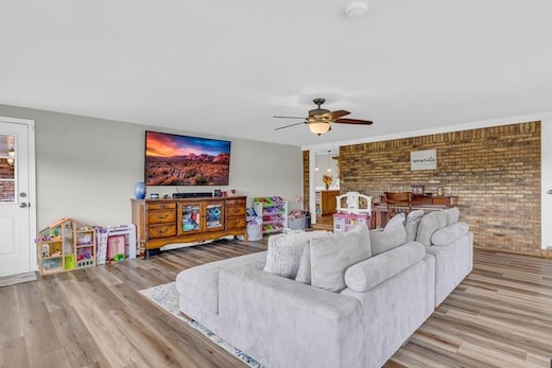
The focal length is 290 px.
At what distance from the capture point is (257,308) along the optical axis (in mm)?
1883

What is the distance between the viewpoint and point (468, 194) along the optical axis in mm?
5228

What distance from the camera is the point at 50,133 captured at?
178 inches

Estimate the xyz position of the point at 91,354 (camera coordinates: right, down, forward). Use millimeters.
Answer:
(-1312, 1231, 2189)

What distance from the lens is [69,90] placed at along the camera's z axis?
11.7 ft

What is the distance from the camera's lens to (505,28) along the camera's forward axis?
6.51 ft

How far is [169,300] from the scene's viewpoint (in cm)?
310

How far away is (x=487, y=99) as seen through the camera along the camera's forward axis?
11.9 feet

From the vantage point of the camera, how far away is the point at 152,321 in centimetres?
266

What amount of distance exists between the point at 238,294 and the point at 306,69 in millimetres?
2074

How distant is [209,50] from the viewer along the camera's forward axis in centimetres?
249

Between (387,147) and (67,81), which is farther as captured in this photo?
(387,147)

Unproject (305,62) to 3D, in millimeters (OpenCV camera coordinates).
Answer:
(273, -1093, 2635)

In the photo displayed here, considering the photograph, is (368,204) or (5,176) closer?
(5,176)

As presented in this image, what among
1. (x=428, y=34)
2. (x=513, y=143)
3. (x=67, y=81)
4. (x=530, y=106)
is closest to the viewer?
(x=428, y=34)

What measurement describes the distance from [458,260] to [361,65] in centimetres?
236

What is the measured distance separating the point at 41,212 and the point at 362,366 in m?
4.79

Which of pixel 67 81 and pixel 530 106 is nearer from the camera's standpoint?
pixel 67 81

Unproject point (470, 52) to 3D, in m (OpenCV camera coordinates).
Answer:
(1.64, -1.10, 2.36)

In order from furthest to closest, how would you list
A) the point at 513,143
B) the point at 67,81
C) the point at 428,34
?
the point at 513,143 → the point at 67,81 → the point at 428,34

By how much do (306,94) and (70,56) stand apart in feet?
7.48

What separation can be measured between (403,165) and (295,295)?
525 centimetres

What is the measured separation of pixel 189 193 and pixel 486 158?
5.63 m
